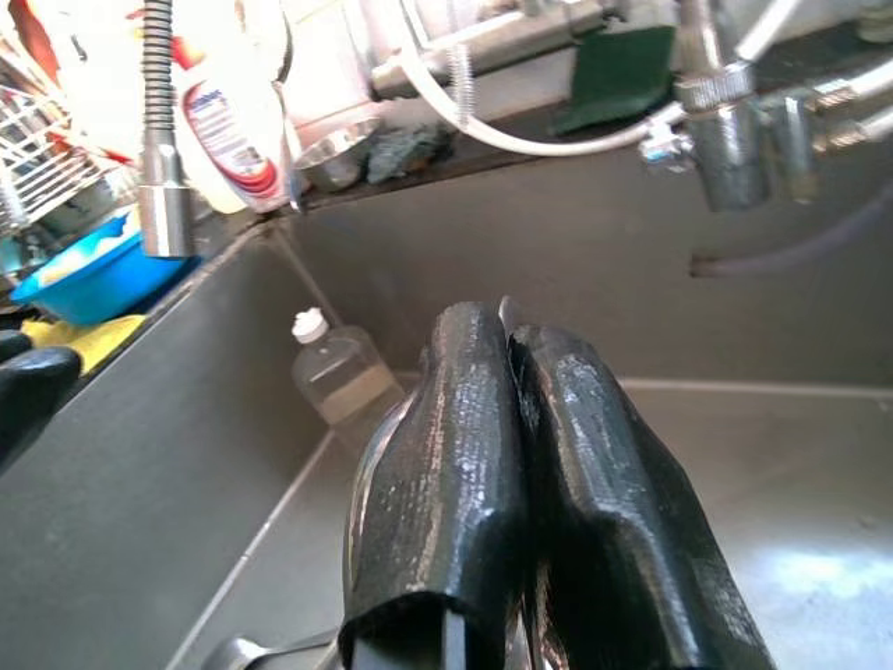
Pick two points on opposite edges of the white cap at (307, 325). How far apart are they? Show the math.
True span ≈ 3.0 cm
Edges: (293, 333), (324, 318)
Span in pixels = √((324 - 293)² + (333 - 318)²) = 34 px
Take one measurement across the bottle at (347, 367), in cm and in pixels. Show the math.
True span ≈ 7.8 cm
Edges: (307, 400), (373, 346)
Span in pixels = √((373 - 307)² + (400 - 346)²) = 85 px
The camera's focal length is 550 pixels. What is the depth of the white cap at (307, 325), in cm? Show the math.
Depth = focal length · true span / span in pixels = 550 · 3.0 / 34 = 48.5 cm
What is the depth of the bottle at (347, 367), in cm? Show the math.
Depth = focal length · true span / span in pixels = 550 · 7.8 / 85 = 50.5 cm
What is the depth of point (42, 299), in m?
0.467
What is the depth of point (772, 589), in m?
0.329
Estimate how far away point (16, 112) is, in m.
0.552
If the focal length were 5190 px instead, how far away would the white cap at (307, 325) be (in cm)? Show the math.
Depth = focal length · true span / span in pixels = 5190 · 3.0 / 34 = 457.9 cm
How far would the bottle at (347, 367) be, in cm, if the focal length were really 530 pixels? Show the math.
Depth = focal length · true span / span in pixels = 530 · 7.8 / 85 = 48.6 cm
